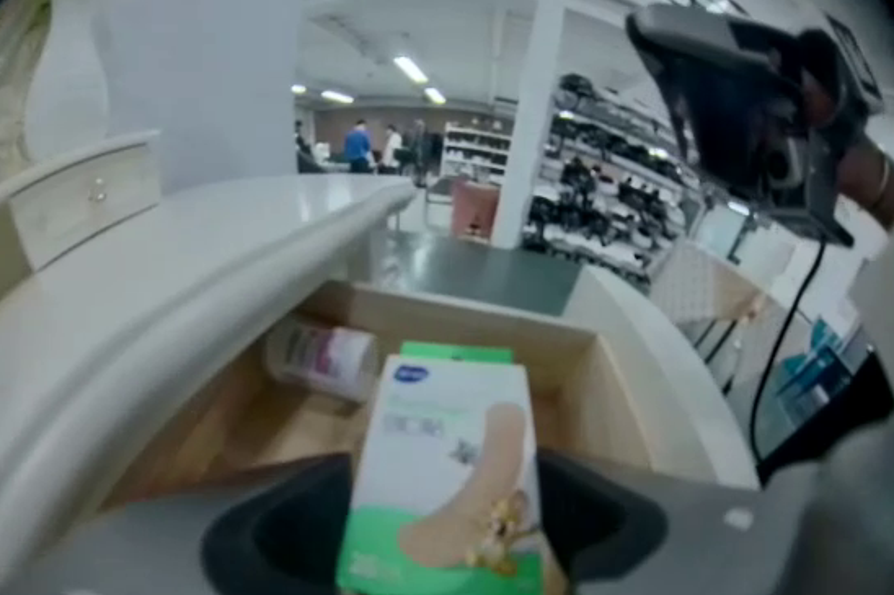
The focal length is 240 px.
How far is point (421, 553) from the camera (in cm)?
6.1
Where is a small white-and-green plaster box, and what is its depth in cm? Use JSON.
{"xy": [442, 478], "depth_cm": 7.8}
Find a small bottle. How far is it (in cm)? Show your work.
Location: (322, 359)
Endpoints: (312, 389), (327, 328)
Size in the image = sqrt((327 - 312)**2 + (389 - 328)**2) = 63 px
Actual size ~ 4.3 cm
Depth = focal length * actual size / size in the image = 240 * 4.3 / 63 = 16.4 cm
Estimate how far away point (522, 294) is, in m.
1.59
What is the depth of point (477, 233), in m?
2.41
